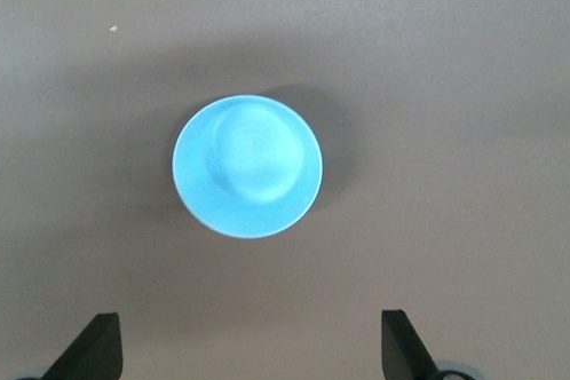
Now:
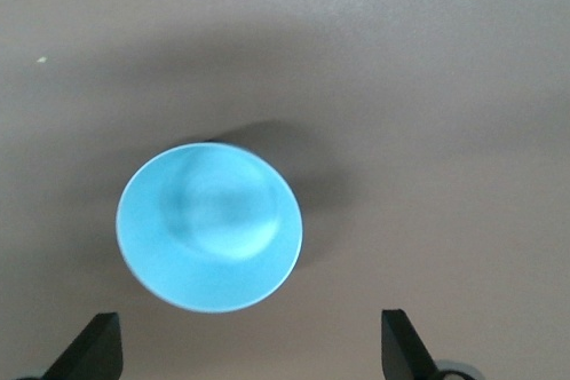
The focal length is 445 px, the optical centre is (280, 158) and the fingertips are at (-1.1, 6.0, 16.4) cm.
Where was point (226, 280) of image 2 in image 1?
[252, 216]
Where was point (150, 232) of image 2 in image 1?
[195, 174]
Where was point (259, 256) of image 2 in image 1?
[281, 199]
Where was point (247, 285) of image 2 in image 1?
[270, 220]
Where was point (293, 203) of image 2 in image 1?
[316, 150]
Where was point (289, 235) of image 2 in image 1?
[309, 181]
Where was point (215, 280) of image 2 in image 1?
[244, 216]
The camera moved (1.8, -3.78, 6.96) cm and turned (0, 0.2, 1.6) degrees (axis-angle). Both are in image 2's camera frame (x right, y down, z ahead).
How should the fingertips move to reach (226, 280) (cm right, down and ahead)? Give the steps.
Match in image 1: (252, 216)
Lens distortion: small
Corrected for the turn = (252, 216) rotated by (0, -0.2, -1.6) degrees = (252, 217)
Disparity in y = 217 - 280 = -63 px
Pixels from centre = 217 - 158 = 59 px
Depth = (focal length * move down - pixels from centre * move ahead) / disparity = (445 * (-3.78) - 59 * 6.96) / (-63) = (-1682.1 - 410.64) / (-63) = -2092.74 / (-63) = 33.2 cm
Right of the camera = (x - centre x) * depth / focal length = (226 - 280) * 33.2 / 445 = -4.0 cm
Down from the camera = (y - centre y) * depth / focal length = (280 - 158) * 33.2 / 445 = 9.1 cm
From the fingertips = (right, down, depth) - fingertips = (-4.0, 9.1, 33.2) - (-1.1, 6.0, 16.4) = (-2.9, 3.1, 16.8) cm
Is that point where the fingertips would close? no
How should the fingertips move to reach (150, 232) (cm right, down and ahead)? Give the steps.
Match in image 1: (195, 174)
Lens distortion: small
Corrected for the turn = (195, 174) rotated by (0, -0.2, -1.6) degrees = (194, 176)
Disparity in y = 176 - 232 = -56 px
Pixels from centre = 176 - 158 = 18 px
Depth = (focal length * move down - pixels from centre * move ahead) / disparity = (445 * (-3.78) - 18 * 6.96) / (-56) = (-1682.1 - 125.28) / (-56) = -1807.38 / (-56) = 32.3 cm
Right of the camera = (x - centre x) * depth / focal length = (150 - 280) * 32.3 / 445 = -9.4 cm
Down from the camera = (y - centre y) * depth / focal length = (232 - 158) * 32.3 / 445 = 5.4 cm
From the fingertips = (right, down, depth) - fingertips = (-9.4, 5.4, 32.3) - (-1.1, 6.0, 16.4) = (-8.3, -0.6, 15.9) cm
Is that point where the fingertips would close? no
